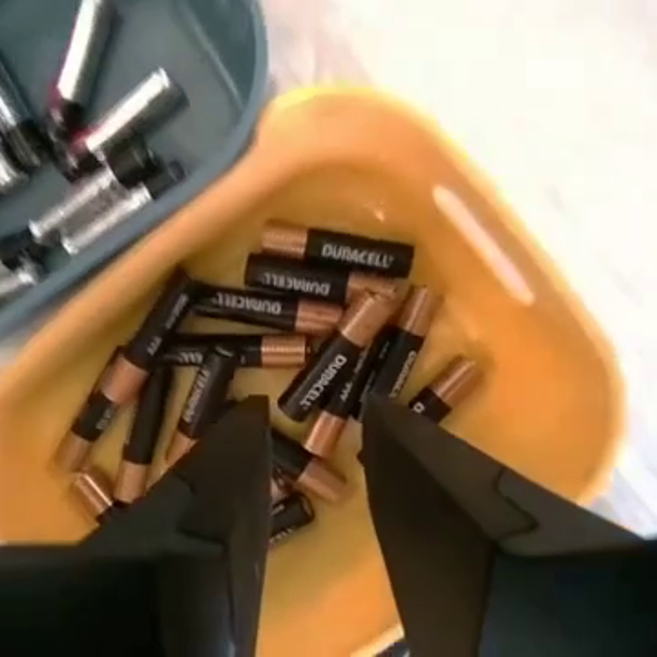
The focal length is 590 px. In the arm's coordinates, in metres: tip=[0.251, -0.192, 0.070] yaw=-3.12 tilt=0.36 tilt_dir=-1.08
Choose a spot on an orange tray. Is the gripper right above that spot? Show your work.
Orange tray: at (349, 166)
Spot straight below the gripper: (331, 384)
Error right in the picture ≈ 0.005 m
Error up in the picture ≈ 0.060 m
Picture right, in the arm's axes = (cos(yaw), sin(yaw)) = (cos(-3.12), sin(-3.12)) = (-1.000, -0.022)
Picture up, in the arm's axes = (-sin(yaw), cos(yaw)) = (0.022, -1.000)
Move = error right · picture right + error up · picture up = 0.005 · (-1.000, -0.022) + 0.060 · (0.022, -1.000) = (-0.004, -0.060) m
New position = tip + move = (0.251, -0.192) + (-0.004, -0.060) = (0.247, -0.252) m
Length of the move = √((-0.004)² + (-0.060)²) = 0.060 m
Lined up (within 0.02 m)? 0.060 ≥ 0.02, so no
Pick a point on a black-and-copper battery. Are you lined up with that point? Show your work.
Black-and-copper battery: at (312, 245)
Spot straight below the gripper: (331, 384)
Error right in the picture ≈ -0.005 m
Error up in the picture ≈ 0.039 m
Picture right, in the arm's axes = (cos(yaw), sin(yaw)) = (cos(-3.12), sin(-3.12)) = (-1.000, -0.022)
Picture up, in the arm's axes = (-sin(yaw), cos(yaw)) = (0.022, -1.000)
Move = error right · picture right + error up · picture up = -0.005 · (-1.000, -0.022) + 0.039 · (0.022, -1.000) = (0.006, -0.039) m
New position = tip + move = (0.251, -0.192) + (0.006, -0.039) = (0.257, -0.231) m
Length of the move = √(0.006² + (-0.039)²) = 0.039 m
Lined up (within 0.02 m)? 0.039 ≥ 0.02, so no
